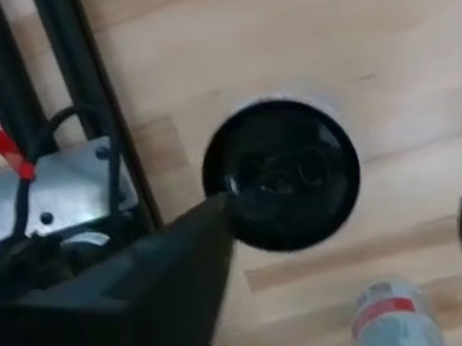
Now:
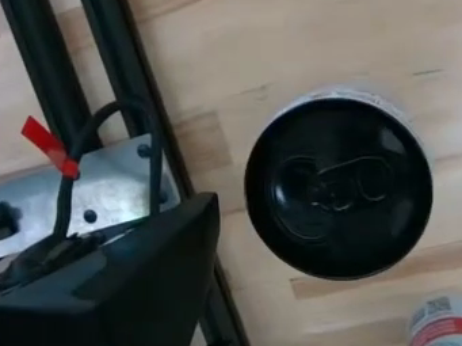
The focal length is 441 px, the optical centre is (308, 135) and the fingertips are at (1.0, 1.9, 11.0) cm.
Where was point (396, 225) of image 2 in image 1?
[332, 205]
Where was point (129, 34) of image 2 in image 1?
[85, 41]
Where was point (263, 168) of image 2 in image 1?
[219, 161]
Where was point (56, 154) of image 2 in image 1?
[13, 156]
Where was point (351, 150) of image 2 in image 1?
[293, 143]
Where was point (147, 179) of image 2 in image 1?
[105, 180]
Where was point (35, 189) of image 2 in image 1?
out of view
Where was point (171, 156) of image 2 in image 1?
[128, 158]
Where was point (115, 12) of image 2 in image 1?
[72, 20]
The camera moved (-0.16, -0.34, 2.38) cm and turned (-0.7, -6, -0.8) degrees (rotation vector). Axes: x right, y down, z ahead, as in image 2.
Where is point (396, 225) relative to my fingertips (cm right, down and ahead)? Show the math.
In image 1: (332, 205)
Lens distortion: small
Corrected for the turn = (332, 205) rotated by (0.7, 6, 0.8) degrees = (378, 201)
Shift in y = 201 - 225 = -24 px
Pixels from centre = 201 - 135 = 66 px
Depth = (focal length · move down - pixels from centre · move ahead) / shift = (441 · (-0.34) - 66 · 2.38) / (-24) = (-149.94 - 157.08) / (-24) = -307.02 / (-24) = 12.8 cm
Right of the camera = (x - centre x) · depth / focal length = (396 - 308) · 12.8 / 441 = 2.6 cm
Down from the camera = (y - centre y) · depth / focal length = (225 - 135) · 12.8 / 441 = 2.6 cm
From the fingertips = (right, down, depth) - fingertips = (2.6, 2.6, 12.8) - (1.0, 1.9, 11.0) = (1.6, 0.7, 1.8) cm
Between the fingers? maybe
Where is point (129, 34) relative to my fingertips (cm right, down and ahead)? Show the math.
In image 1: (85, 41)
Lens distortion: small
Corrected for the turn = (85, 41) rotated by (0.7, 6, 0.8) degrees = (141, 37)
Shift in x = 141 - 129 = 12 px
Pixels from centre = 141 - 308 = -167 px
Depth = (focal length · move right - pixels from centre · move ahead) / shift = (441 · (-0.16) - (-167) · 2.38) / 12 = (-70.56 - (-397.46)) / 12 = 326.9 / 12 = 27.2 cm
Right of the camera ≈ -11.2 cm
Down from the camera ≈ -6.3 cm
From the fingertips = (right, down, depth) - fingertips = (-11.2, -6.3, 27.2) - (1.0, 1.9, 11.0) = (-12.2, -8.2, 16.2) cm
Between the fingers? no
